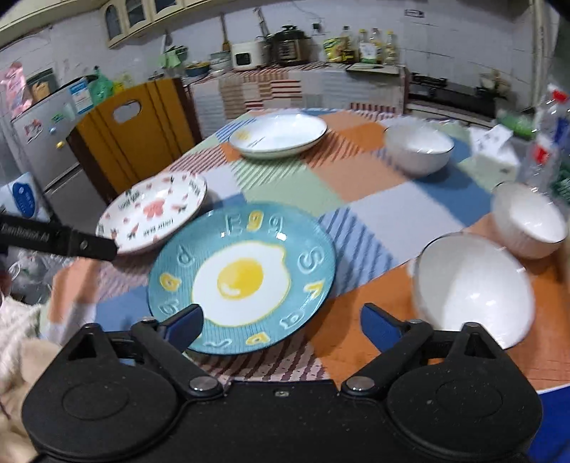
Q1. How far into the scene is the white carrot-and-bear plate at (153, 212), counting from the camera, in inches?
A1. 16.1

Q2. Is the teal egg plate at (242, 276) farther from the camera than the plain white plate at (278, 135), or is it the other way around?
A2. plain white plate

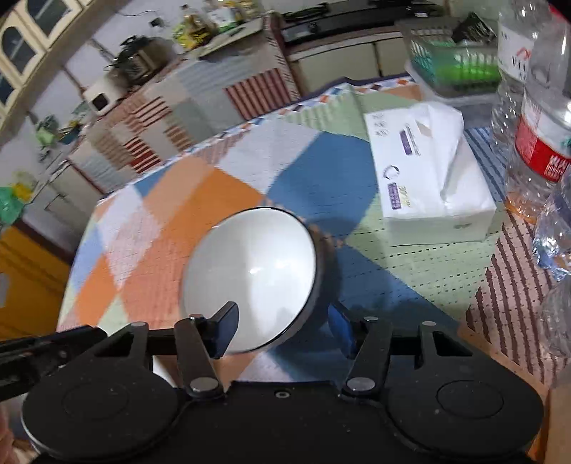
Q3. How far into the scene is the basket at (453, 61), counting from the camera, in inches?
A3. 6.9

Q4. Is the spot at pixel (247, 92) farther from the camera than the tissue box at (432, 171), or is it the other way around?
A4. spot at pixel (247, 92)

